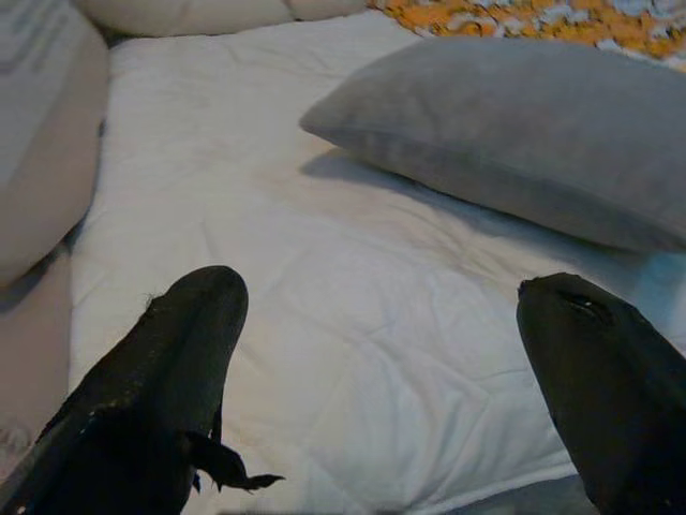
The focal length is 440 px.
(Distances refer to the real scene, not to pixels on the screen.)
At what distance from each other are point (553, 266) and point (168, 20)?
3.038 ft

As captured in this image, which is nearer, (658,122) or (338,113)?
(658,122)

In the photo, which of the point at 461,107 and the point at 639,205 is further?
the point at 461,107

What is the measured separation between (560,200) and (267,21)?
0.891 meters

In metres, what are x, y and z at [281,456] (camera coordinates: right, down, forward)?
(-0.043, 0.125, 0.285)

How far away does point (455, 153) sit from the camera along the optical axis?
41.7cm

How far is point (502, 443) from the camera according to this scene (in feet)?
1.054

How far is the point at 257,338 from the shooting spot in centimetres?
34.0

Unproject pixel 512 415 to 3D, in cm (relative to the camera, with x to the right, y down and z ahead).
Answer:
(12.3, 11.4, 32.7)

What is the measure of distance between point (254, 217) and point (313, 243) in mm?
75

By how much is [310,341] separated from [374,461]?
0.097m

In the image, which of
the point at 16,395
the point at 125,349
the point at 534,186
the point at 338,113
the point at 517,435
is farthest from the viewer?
the point at 338,113

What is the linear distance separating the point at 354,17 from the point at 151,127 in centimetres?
67.7

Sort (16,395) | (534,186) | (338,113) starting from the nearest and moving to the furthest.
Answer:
(16,395) < (534,186) < (338,113)

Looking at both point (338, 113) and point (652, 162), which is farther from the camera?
point (338, 113)

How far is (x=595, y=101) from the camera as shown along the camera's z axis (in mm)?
381

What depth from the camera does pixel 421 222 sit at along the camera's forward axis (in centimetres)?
45.6

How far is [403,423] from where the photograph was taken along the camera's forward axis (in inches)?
12.28

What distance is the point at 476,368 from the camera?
339 millimetres

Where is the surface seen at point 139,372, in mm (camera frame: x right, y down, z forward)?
(-29, 15, 62)

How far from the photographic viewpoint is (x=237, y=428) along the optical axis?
29.1 centimetres

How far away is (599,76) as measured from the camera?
405 mm

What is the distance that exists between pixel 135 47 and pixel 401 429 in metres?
0.930
